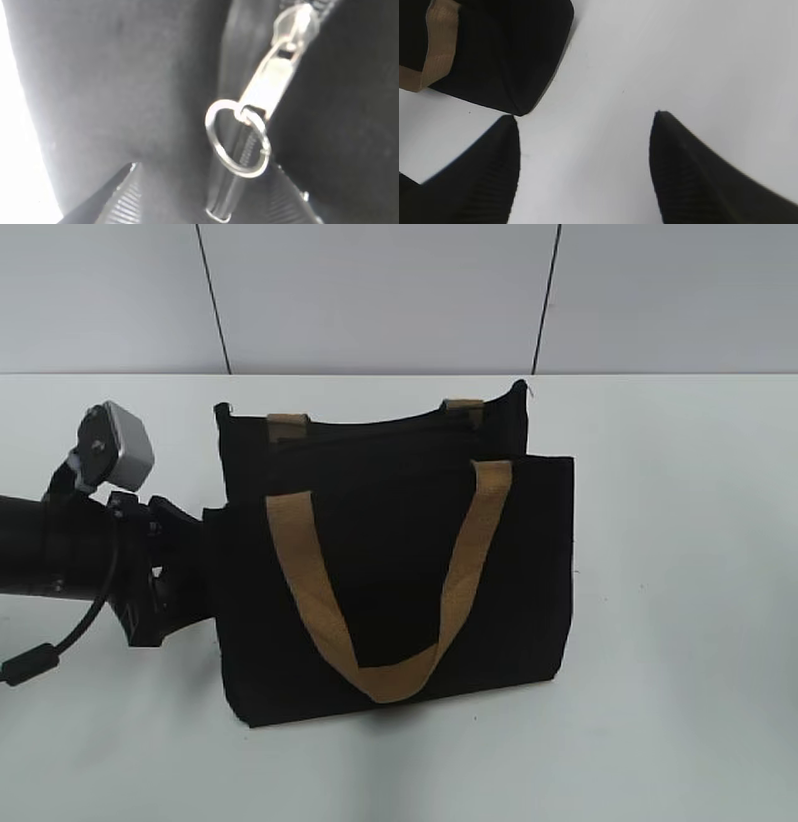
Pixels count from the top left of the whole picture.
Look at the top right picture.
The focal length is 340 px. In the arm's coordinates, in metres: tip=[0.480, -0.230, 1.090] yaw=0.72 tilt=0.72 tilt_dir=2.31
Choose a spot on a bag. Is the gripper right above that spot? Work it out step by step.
Bag: at (492, 20)
Spot straight below the gripper: (586, 163)
Offset right in the picture ≈ -0.076 m
Offset up in the picture ≈ 0.109 m
Picture right, in the arm's axes = (cos(yaw), sin(yaw)) = (cos(0.72), sin(0.72)) = (0.752, 0.659)
Picture up, in the arm's axes = (-sin(yaw), cos(yaw)) = (-0.659, 0.752)
Move = offset right × picture right + offset up × picture up = -0.076 × (0.752, 0.659) + 0.109 × (-0.659, 0.752) = (-0.129, 0.032) m
Goal = tip + move = (0.480, -0.230) + (-0.129, 0.032) = (0.351, -0.198) m
Length of the move = √((-0.129)² + 0.032²) = 0.133 m
Lined up (within 0.02 m)? 0.133 ≥ 0.02, so no
